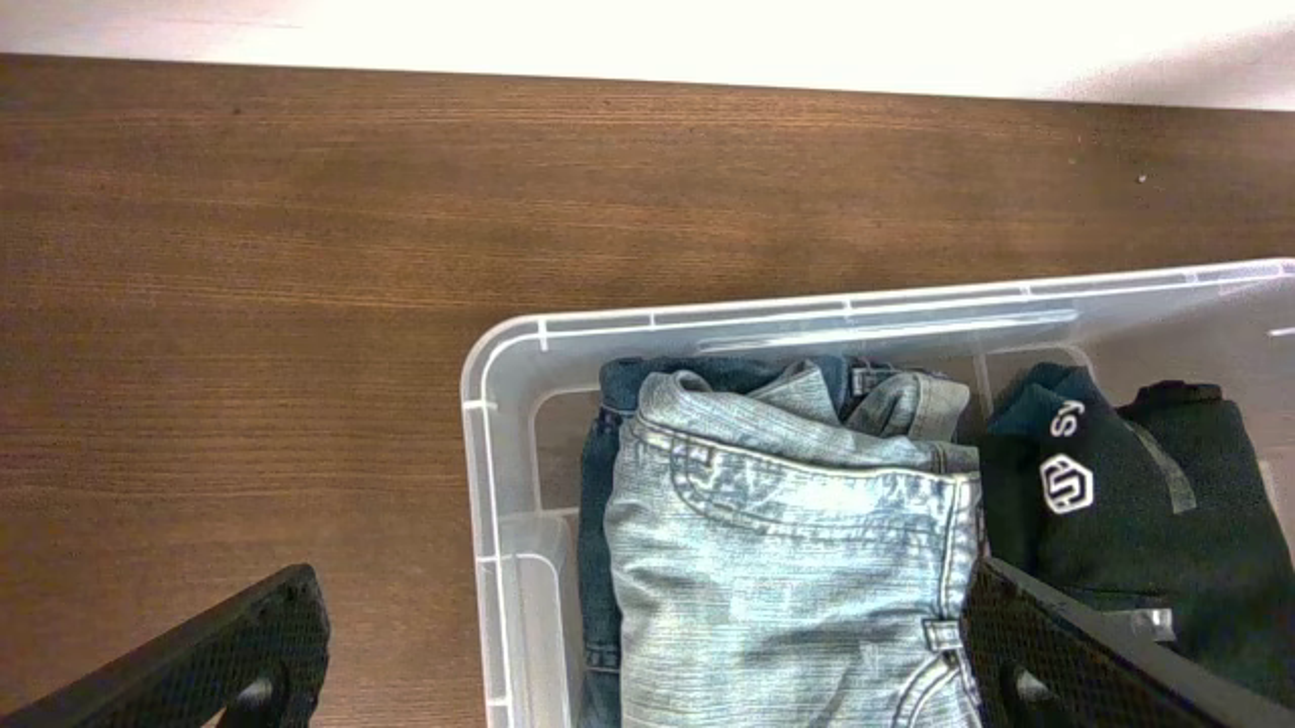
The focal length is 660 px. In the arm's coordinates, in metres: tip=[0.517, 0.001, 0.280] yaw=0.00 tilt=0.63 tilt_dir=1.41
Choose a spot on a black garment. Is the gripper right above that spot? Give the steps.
Black garment: at (1170, 544)
Spot straight below the gripper: (593, 512)
Offset right in the picture ≈ 0.237 m
Offset up in the picture ≈ -0.009 m
Picture right, in the arm's axes = (cos(yaw), sin(yaw)) = (cos(0.00), sin(0.00)) = (1.000, 0.000)
Picture up, in the arm's axes = (-sin(yaw), cos(yaw)) = (0.000, 1.000)
Move = offset right × picture right + offset up × picture up = 0.237 × (1.000, 0.000) + (-0.009) × (0.000, 1.000) = (0.237, -0.009) m
Goal = tip + move = (0.517, 0.001) + (0.237, -0.009) = (0.754, -0.008) m
Distance to move = √(0.237² + (-0.009)²) = 0.237 m
Lined up (within 0.02 m)? 0.237 ≥ 0.02, so no
